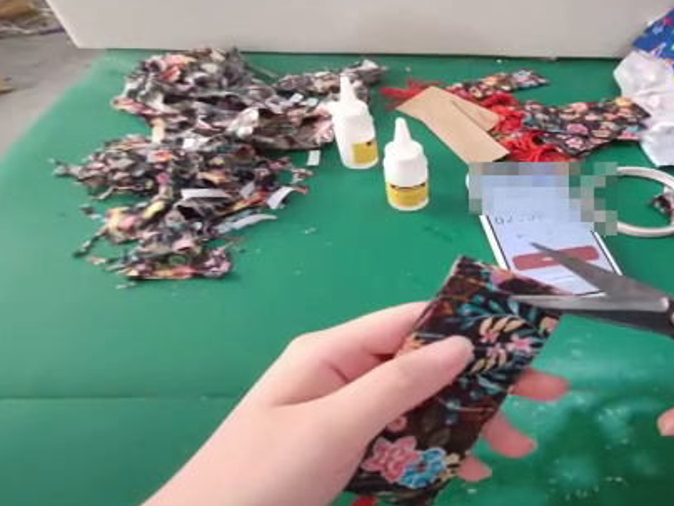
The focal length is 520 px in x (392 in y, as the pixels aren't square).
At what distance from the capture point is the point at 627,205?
34.9cm

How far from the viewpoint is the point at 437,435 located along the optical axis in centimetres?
17.7

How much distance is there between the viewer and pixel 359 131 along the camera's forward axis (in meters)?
0.38

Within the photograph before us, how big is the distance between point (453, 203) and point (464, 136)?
9.6cm

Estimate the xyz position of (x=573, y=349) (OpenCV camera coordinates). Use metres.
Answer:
(0.140, 0.077, 0.294)

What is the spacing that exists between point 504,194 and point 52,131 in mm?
381

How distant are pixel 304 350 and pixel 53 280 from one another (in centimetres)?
26.7

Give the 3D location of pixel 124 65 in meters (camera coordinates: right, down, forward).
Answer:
(-0.194, -0.241, 0.553)

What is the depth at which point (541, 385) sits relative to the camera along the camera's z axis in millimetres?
171

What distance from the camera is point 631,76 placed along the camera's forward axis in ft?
1.38

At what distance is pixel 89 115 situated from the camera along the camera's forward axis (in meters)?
0.51

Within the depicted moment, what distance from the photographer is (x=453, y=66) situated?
50.5cm

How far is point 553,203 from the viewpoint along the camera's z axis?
356 mm

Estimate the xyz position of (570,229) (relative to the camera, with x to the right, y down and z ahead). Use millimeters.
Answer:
(163, -20, 339)

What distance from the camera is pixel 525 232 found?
0.34 m

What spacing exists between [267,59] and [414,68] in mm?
151
